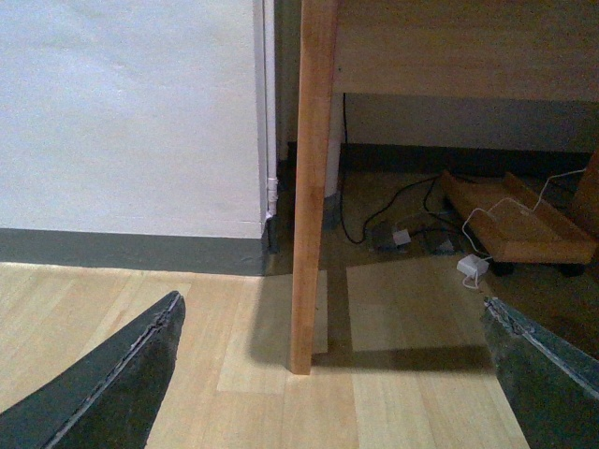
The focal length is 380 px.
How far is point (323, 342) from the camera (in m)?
0.77
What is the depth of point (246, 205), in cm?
81.4
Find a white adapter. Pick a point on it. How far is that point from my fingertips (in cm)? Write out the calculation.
Where the fingertips would meet: pixel (331, 308), depth ~ 10.2 cm
White adapter: pixel (471, 266), depth ~ 97.9 cm
Forward = object depth - fingertip depth = 97.9 - 10.2 = 87.7 cm
Right of the fingertips ~ 44.4 cm
Down from the fingertips ~ 7.4 cm
Distance = sqrt(forward**2 + right**2 + down**2) = sqrt(87.7**2 + 44.4**2 + 7.4**2) = 98.6 cm
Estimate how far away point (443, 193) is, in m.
1.32
